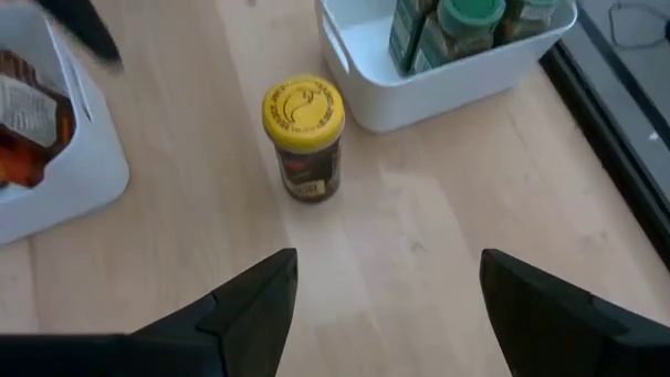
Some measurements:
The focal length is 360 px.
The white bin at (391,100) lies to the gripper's right.
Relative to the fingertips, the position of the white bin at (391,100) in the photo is higher.
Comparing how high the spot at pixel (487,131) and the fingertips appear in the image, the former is higher.
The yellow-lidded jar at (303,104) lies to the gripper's left.
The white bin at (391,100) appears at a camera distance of 27.3 cm.
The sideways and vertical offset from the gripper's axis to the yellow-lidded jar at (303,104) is 4.2 cm to the left and 3.5 cm up.
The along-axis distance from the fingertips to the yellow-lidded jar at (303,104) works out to 12.0 cm.
